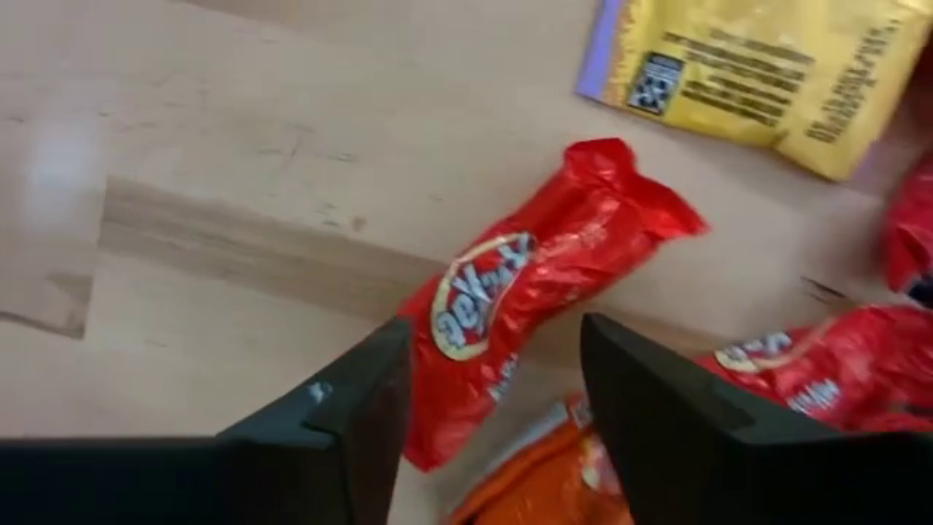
the yellow packet ahead of fingertips along the approach axis = 1.5 cm
TCP aim correction toward the red wrapper at pixel (601,216) = 1.8 cm right; 2.9 cm up
gripper-frame up/down to the yellow packet = 5.8 cm up
camera depth of the red wrapper at pixel (601,216) = 9.9 cm
the yellow packet lateral offset from the jaws = 5.7 cm right
